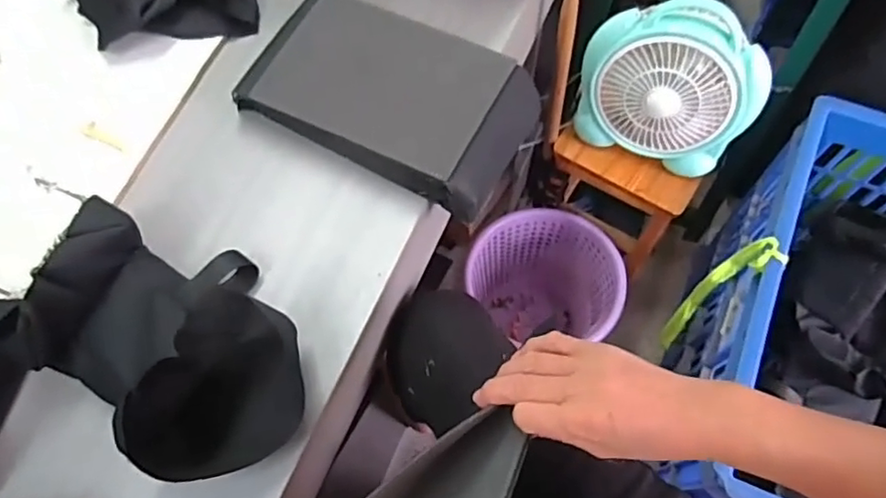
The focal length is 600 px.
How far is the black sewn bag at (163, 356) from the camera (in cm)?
49.3
